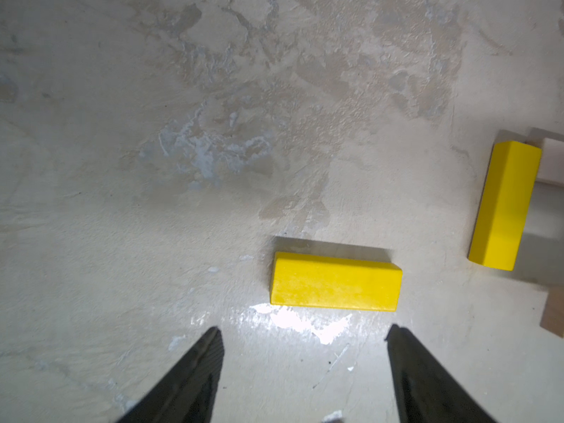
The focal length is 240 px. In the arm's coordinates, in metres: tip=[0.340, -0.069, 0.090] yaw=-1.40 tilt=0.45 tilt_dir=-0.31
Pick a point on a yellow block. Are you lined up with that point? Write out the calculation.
Yellow block: at (335, 282)
Where the gripper would land: (293, 281)
Error right in the image ~ 0.029 m
Error up in the image ~ -0.003 m
Image right, in the arm's axes = (cos(yaw), sin(yaw)) = (cos(-1.40), sin(-1.40)) = (0.170, -0.985)
Image up, in the arm's axes = (-sin(yaw), cos(yaw)) = (0.985, 0.170)
Move = error right * image right + error up * image up = 0.029 * (0.170, -0.985) + (-0.003) * (0.985, 0.170) = (0.002, -0.029) m
Target = tip + move = (0.340, -0.069) + (0.002, -0.029) = (0.342, -0.098) m
Distance to move = sqrt(0.002**2 + (-0.029)**2) = 0.029 m
Lined up (within 0.02 m)? 0.029 >= 0.02, so no
